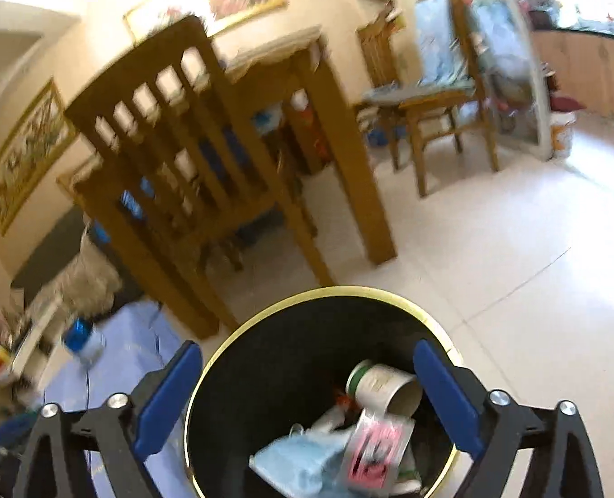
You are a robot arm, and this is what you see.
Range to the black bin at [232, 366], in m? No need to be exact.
roughly 0.27 meters
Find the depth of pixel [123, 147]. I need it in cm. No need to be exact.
roughly 55 centimeters
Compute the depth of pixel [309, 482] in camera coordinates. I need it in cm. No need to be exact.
roughly 19 centimeters
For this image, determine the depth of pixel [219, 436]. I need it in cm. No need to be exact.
roughly 23 centimeters
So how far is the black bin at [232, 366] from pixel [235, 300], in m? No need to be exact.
roughly 0.86 meters
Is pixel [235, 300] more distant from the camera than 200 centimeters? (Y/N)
N
